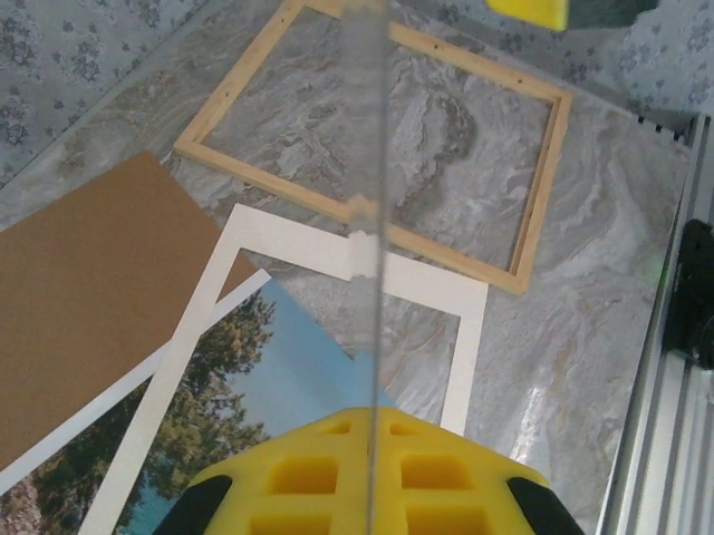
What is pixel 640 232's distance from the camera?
0.56 metres

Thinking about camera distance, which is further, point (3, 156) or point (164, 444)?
point (3, 156)

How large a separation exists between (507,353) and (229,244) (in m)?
0.33

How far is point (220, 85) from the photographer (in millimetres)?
566

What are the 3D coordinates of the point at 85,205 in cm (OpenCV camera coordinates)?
(-30.4, -6.9, 47.5)

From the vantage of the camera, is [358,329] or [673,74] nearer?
[358,329]

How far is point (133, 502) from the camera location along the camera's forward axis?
1.219ft

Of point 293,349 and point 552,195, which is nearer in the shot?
point 293,349

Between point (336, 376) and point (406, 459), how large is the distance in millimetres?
378

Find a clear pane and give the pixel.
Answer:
[368,166]

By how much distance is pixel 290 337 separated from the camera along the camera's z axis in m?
0.45

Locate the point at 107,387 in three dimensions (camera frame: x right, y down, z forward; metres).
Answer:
(-0.238, 0.111, 0.405)

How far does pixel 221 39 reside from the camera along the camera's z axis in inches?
23.70

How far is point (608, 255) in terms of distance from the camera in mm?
543

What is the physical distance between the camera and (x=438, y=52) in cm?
64.5

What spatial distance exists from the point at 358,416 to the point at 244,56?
62.0 centimetres

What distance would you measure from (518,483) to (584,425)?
46.3 centimetres

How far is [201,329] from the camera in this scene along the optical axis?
439 millimetres
